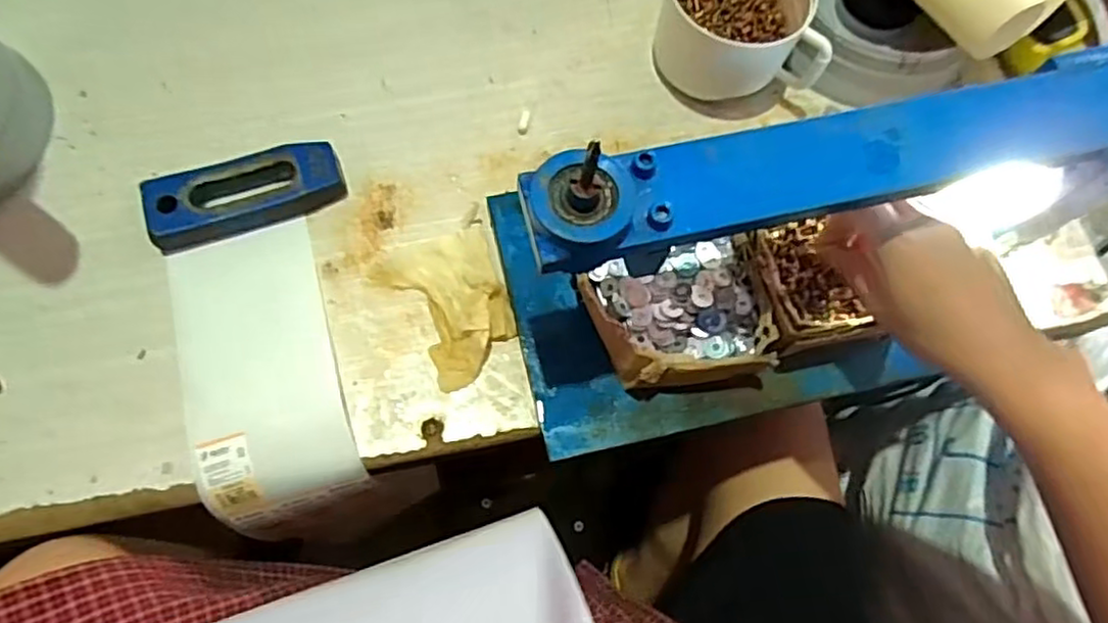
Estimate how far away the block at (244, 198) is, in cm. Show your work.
Edge pixels: (144, 220), (342, 169)
Physical size ≈ 15.2 cm
Size in pixels = √((342 - 144)² + (220 - 169)²) = 204 px
Focal length ≈ 690 px
Depth = focal length · physical size / size in pixels = 690 · 15.2 / 204 = 51.4 cm
